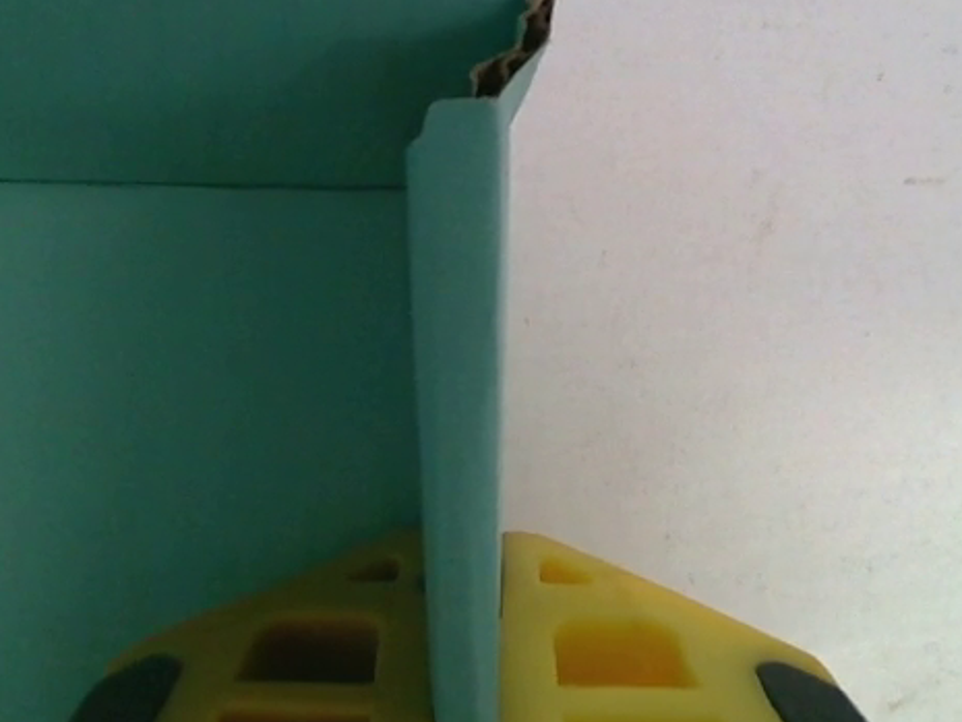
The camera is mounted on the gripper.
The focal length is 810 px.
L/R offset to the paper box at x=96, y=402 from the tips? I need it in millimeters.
41 millimeters to the left

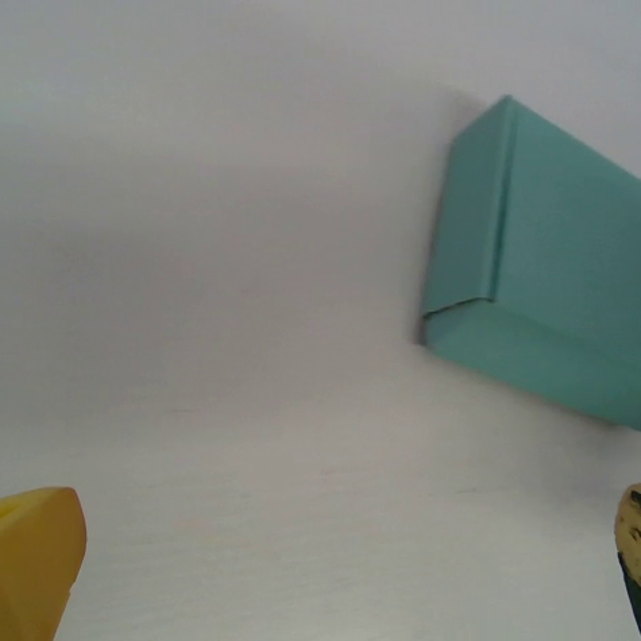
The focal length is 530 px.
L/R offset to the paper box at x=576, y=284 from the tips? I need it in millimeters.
91 millimeters to the right

